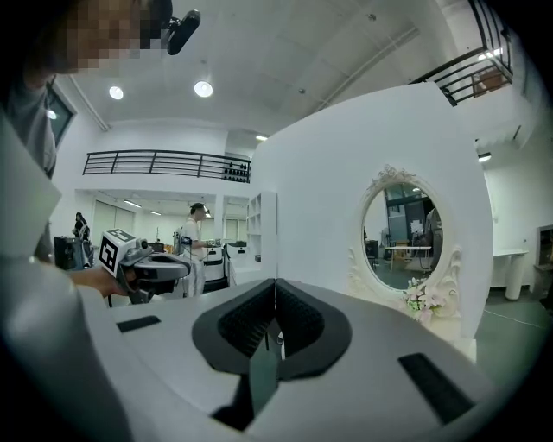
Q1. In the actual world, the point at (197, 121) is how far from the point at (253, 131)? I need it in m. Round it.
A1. 2.2 m.

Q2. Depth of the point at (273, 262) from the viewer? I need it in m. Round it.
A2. 1.8 m.

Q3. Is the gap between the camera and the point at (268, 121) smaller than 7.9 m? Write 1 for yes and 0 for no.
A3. 1

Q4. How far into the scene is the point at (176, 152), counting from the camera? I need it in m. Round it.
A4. 3.2 m.

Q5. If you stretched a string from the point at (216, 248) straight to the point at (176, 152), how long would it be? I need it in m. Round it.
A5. 3.2 m.

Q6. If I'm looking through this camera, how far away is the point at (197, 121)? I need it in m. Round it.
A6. 3.7 m.

